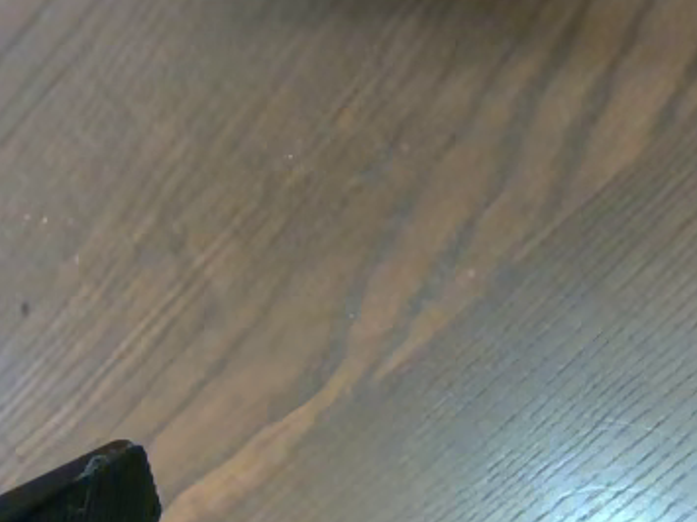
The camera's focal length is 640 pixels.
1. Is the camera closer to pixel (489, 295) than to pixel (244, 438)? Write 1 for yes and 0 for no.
1
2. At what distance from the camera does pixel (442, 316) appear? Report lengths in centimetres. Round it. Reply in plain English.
The scene depth at pixel (442, 316) is 24 centimetres.
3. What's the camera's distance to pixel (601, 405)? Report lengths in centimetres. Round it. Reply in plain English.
The estimated depth of pixel (601, 405) from the camera is 22 centimetres.
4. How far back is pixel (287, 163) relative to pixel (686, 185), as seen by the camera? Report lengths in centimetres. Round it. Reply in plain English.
The front-to-back separation from pixel (686, 185) back to pixel (287, 163) is 6 centimetres.
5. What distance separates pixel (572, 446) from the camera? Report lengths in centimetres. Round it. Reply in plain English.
The distance between the camera and pixel (572, 446) comes out to 23 centimetres.
